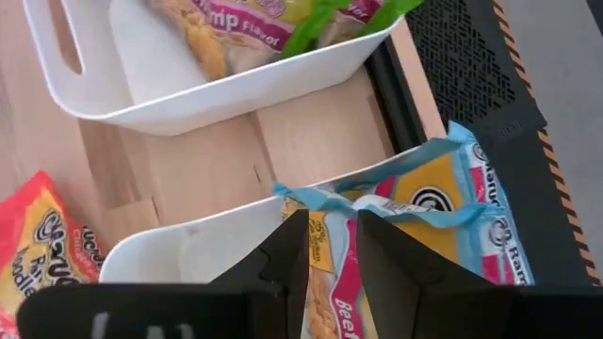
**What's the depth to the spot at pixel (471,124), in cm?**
The range from the camera to the spot at pixel (471,124) is 54.4 cm.

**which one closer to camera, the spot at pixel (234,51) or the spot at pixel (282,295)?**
From the camera's viewpoint, the closer of the spot at pixel (234,51) and the spot at pixel (282,295) is the spot at pixel (282,295).

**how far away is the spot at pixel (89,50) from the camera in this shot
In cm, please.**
The spot at pixel (89,50) has a depth from the camera of 19.4 cm.

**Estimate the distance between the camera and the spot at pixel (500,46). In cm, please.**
In this image, the depth of the spot at pixel (500,46) is roughly 56.8 cm.

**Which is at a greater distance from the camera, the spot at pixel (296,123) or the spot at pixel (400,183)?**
Depth comparison of the spot at pixel (296,123) and the spot at pixel (400,183): the farther is the spot at pixel (296,123).

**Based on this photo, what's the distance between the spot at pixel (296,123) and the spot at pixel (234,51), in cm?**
The straight-line distance between the spot at pixel (296,123) and the spot at pixel (234,51) is 7.4 cm.

